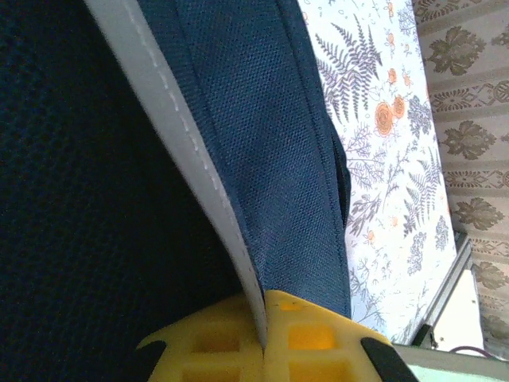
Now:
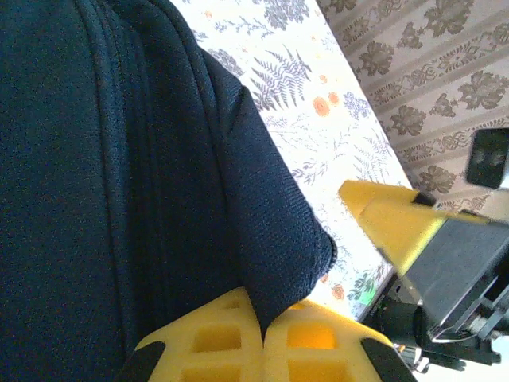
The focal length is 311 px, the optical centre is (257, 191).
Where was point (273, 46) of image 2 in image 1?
[342, 18]
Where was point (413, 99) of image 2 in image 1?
[485, 117]
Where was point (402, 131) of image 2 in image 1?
[455, 151]
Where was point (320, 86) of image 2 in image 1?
[388, 87]
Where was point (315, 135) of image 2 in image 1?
[372, 162]
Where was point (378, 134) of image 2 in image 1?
[433, 157]
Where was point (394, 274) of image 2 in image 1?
[420, 333]
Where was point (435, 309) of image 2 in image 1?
out of view
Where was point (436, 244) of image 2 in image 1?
out of view
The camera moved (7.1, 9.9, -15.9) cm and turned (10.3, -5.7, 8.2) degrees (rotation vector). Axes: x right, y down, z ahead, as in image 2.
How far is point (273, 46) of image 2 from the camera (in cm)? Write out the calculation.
Match in image 1: (342, 18)
Lens distortion: small
Without the rotation = (342, 18) rotated by (-10.3, 5.7, -8.2) degrees = (347, 70)
Parallax in x = 347 − 273 = 74 px
Pixels from centre = 347 − 257 = 90 px
Depth = (focal length × move right − pixels from centre × move ahead) ÷ parallax = (311 × 7.1 − 90 × (-15.9)) ÷ 74 = (2208.1 − (-1431)) ÷ 74 = 3639.1 ÷ 74 = 49.2 cm
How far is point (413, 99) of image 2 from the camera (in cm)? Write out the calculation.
Match in image 1: (485, 117)
Lens distortion: small
Without the rotation = (485, 117) rotated by (-10.3, 5.7, -8.2) degrees = (517, 136)
Parallax in x = 517 − 413 = 104 px
Pixels from centre = 517 − 257 = 260 px
Depth = (focal length × move right − pixels from centre × move ahead) ÷ parallax = (311 × 7.1 − 260 × (-15.9)) ÷ 104 = (2208.1 − (-4134)) ÷ 104 = 6342.1 ÷ 104 = 61.0 cm
